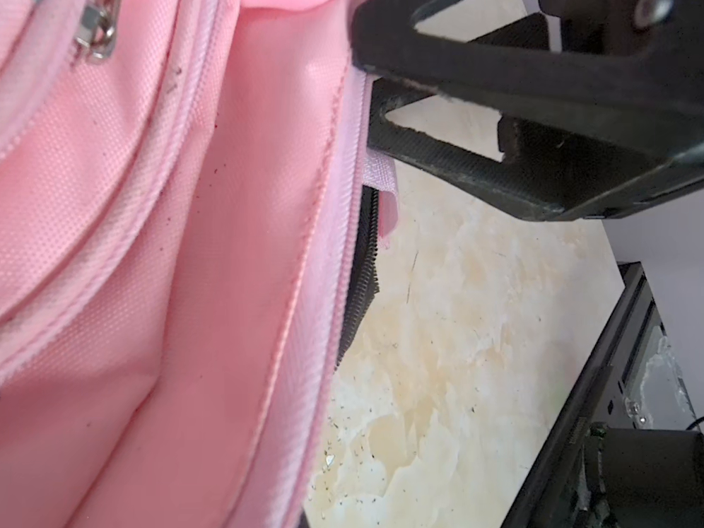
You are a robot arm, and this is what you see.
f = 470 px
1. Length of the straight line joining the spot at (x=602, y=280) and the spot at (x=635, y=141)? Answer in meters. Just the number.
0.465
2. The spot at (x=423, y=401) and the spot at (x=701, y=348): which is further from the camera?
spot at (x=701, y=348)
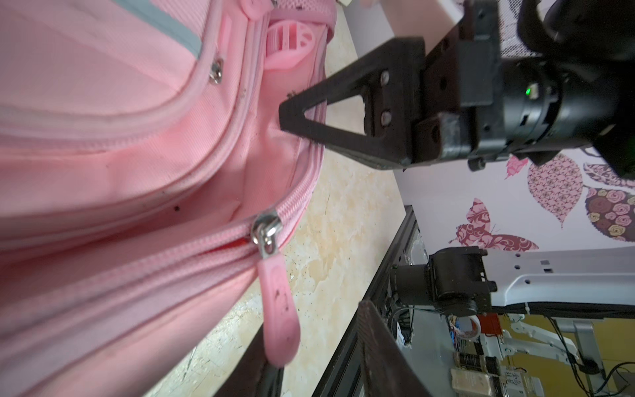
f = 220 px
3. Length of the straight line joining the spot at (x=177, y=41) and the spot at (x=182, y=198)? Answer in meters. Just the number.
0.060
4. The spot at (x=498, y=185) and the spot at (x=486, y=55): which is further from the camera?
spot at (x=498, y=185)
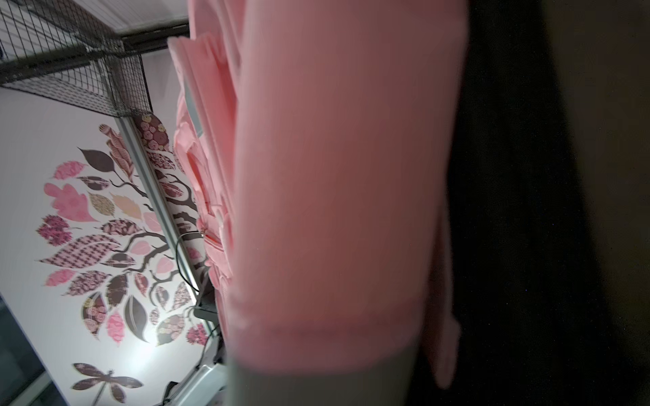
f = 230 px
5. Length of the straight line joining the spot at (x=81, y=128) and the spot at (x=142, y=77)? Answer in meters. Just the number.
0.221
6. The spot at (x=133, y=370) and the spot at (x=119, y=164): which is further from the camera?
spot at (x=133, y=370)
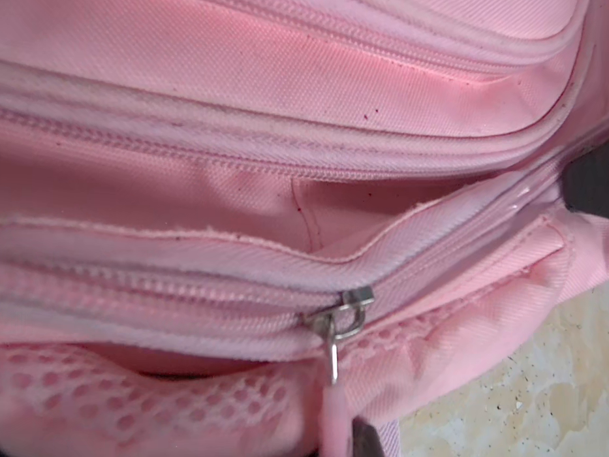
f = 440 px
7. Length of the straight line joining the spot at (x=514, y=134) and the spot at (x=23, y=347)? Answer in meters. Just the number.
0.125
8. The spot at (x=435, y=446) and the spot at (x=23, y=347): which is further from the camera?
spot at (x=435, y=446)
